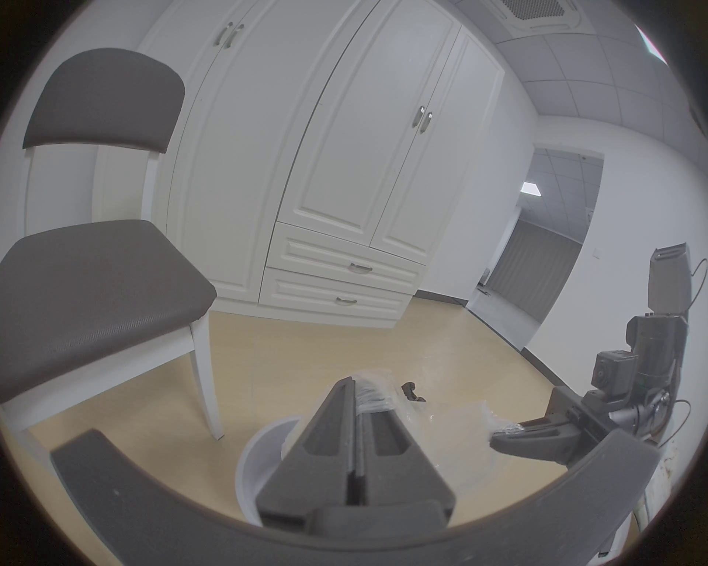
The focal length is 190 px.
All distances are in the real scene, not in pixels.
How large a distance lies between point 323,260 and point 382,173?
1.391ft

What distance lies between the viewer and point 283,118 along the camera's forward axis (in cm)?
47.8

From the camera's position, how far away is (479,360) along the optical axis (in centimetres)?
116.0

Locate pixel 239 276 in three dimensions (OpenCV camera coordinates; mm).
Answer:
(-449, -30, 686)

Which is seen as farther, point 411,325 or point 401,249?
point 411,325

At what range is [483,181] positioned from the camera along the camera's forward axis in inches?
59.07

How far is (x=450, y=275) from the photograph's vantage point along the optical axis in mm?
1949

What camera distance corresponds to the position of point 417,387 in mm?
775

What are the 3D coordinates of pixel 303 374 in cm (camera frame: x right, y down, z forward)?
(-18.1, 32.9, 64.0)

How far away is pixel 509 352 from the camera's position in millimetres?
1491

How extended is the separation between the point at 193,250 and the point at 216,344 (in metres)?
0.357

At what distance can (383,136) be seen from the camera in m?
0.610

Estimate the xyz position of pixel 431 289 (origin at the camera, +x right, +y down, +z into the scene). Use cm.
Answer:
(83.2, 6.4, 194.7)

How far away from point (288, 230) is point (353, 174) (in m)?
0.318

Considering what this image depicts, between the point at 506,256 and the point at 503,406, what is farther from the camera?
the point at 506,256

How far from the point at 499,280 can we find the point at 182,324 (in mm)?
7097

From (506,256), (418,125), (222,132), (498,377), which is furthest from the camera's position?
(506,256)

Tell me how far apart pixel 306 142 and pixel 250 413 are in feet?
2.821

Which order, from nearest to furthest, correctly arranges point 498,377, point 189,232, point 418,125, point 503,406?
point 189,232 → point 418,125 → point 503,406 → point 498,377

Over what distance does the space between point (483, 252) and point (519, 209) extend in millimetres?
4855

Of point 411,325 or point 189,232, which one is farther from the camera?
point 411,325

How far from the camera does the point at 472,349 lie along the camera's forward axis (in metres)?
1.292

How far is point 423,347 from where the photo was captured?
1.093m
